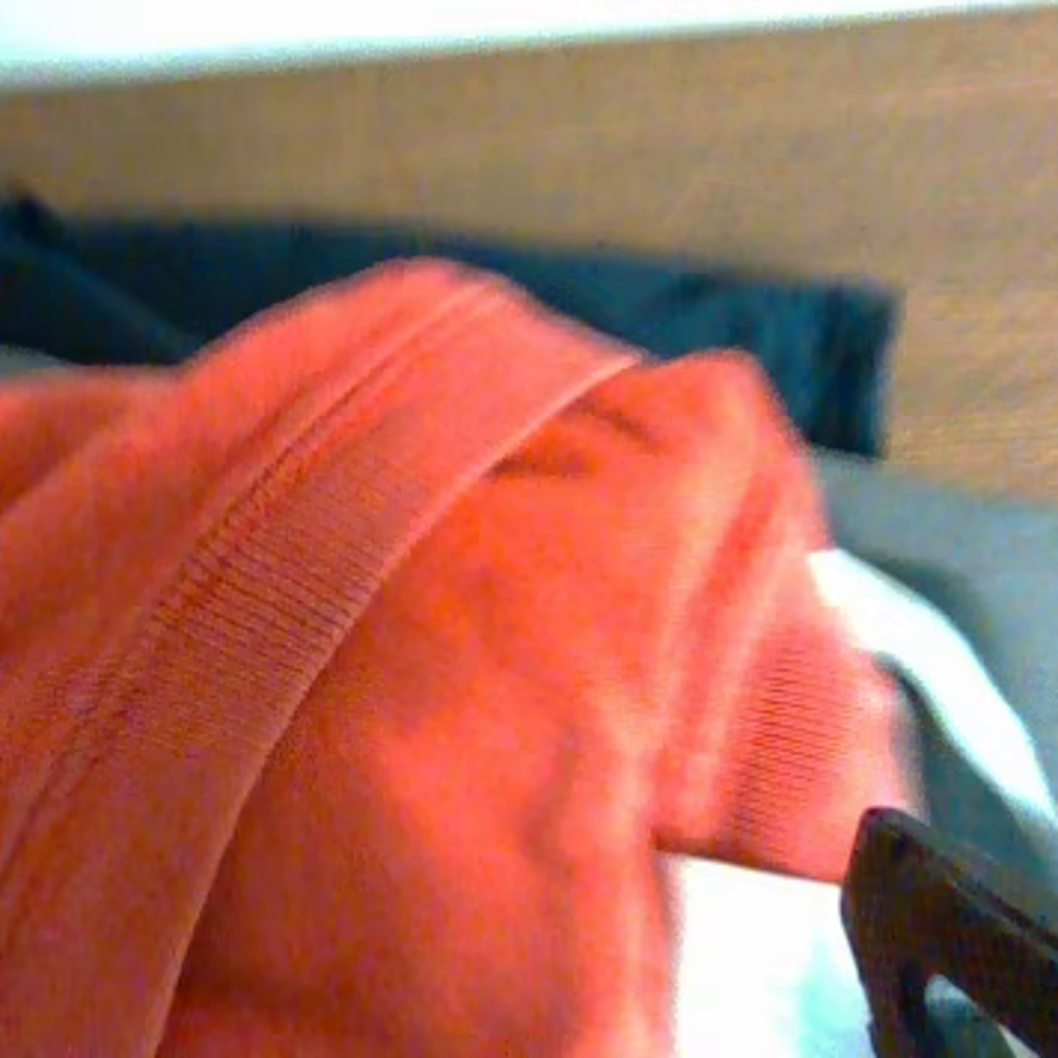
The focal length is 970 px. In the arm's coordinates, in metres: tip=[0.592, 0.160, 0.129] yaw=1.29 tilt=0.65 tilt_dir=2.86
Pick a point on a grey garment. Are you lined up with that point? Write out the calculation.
Grey garment: at (1000, 557)
Spot straight below the gripper: (377, 862)
Gap right in the picture: about 0.124 m
Gap up in the picture: about 0.046 m
Picture right, in the arm's axes = (cos(yaw), sin(yaw)) = (cos(1.29), sin(1.29)) = (0.277, 0.961)
Picture up, in the arm's axes = (-sin(yaw), cos(yaw)) = (-0.961, 0.277)
Move = gap right * picture right + gap up * picture up = 0.124 * (0.277, 0.961) + 0.046 * (-0.961, 0.277) = (-0.010, 0.132) m
Goal = tip + move = (0.592, 0.160) + (-0.010, 0.132) = (0.582, 0.292) m
Length of the move = sqrt((-0.010)^2 + 0.132^2) = 0.132 m
Lined up (within 0.02 m)? 0.132 >= 0.02, so no
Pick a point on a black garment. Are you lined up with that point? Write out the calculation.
Black garment: at (90, 289)
Spot straight below the gripper: (377, 862)
Gap right in the picture: about -0.071 m
Gap up in the picture: about 0.115 m
Picture right, in the arm's axes = (cos(yaw), sin(yaw)) = (cos(1.29), sin(1.29)) = (0.277, 0.961)
Picture up, in the arm's axes = (-sin(yaw), cos(yaw)) = (-0.961, 0.277)
Move = gap right * picture right + gap up * picture up = -0.071 * (0.277, 0.961) + 0.115 * (-0.961, 0.277) = (-0.130, -0.036) m
Goal = tip + move = (0.592, 0.160) + (-0.130, -0.036) = (0.462, 0.124) m
Length of the move = sqrt((-0.130)^2 + (-0.036)^2) = 0.135 m
Lined up (within 0.02 m)? 0.135 >= 0.02, so no
